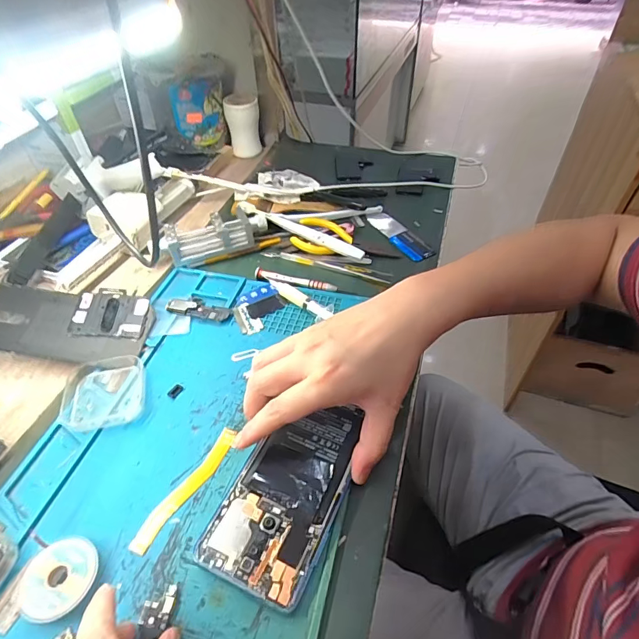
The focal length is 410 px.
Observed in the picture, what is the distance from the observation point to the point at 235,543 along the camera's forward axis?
27.0cm

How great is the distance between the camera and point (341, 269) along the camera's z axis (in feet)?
1.536

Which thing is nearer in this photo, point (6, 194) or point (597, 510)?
point (597, 510)

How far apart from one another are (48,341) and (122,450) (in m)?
0.139

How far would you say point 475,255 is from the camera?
0.349 m

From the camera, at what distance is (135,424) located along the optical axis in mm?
340

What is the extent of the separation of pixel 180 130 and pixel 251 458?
52.1 cm

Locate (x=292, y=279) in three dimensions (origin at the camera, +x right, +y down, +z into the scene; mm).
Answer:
(-30, -44, 452)

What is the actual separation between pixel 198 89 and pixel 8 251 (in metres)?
0.331

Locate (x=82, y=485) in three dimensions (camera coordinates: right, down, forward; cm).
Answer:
(-17.7, 12.4, 30.7)

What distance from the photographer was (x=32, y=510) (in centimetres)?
29.4

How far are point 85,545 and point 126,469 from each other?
0.188ft

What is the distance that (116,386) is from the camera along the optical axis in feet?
1.193

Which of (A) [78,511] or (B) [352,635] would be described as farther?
(A) [78,511]

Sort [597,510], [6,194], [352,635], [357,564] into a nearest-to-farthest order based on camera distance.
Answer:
[352,635] → [357,564] → [597,510] → [6,194]

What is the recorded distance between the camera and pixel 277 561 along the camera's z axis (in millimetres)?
262

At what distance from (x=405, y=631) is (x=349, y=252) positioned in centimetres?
39.5

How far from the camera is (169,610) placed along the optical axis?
250mm

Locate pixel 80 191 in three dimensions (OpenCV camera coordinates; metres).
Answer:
(-0.296, -0.159, 0.510)

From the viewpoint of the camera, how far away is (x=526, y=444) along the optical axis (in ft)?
1.865

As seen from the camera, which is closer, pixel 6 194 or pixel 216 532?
pixel 216 532

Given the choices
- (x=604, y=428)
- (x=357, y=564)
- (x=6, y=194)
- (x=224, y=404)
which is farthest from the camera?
(x=604, y=428)

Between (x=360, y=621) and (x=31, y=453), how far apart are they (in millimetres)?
273
